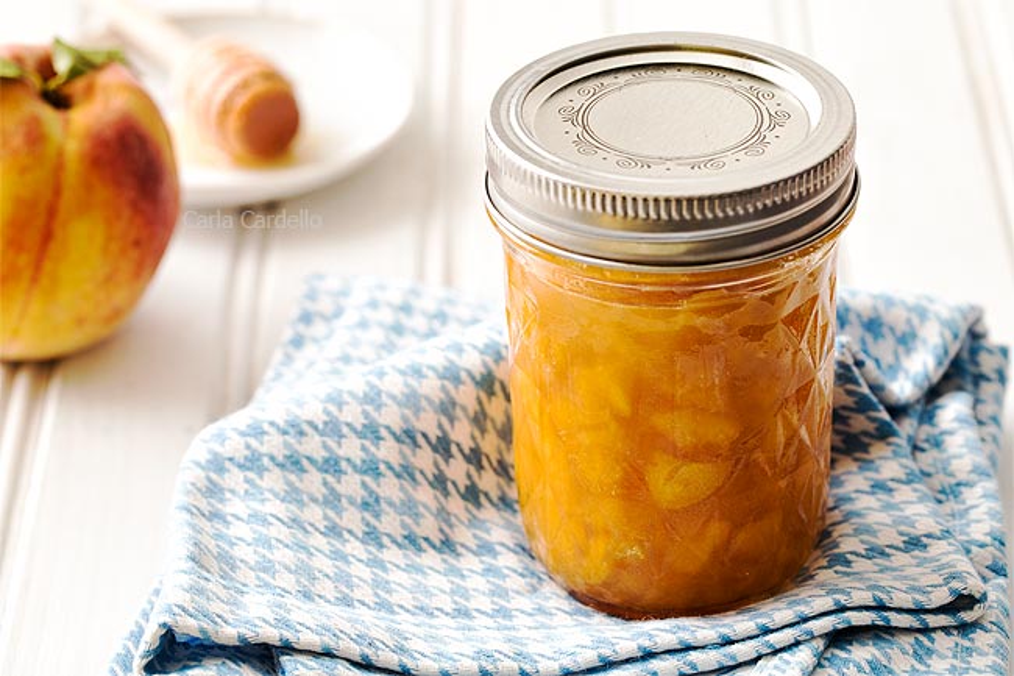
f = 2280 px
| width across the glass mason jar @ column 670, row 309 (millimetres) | 65 |
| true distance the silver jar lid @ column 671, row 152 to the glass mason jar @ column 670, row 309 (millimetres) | 31 |
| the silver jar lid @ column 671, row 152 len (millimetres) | 71 |
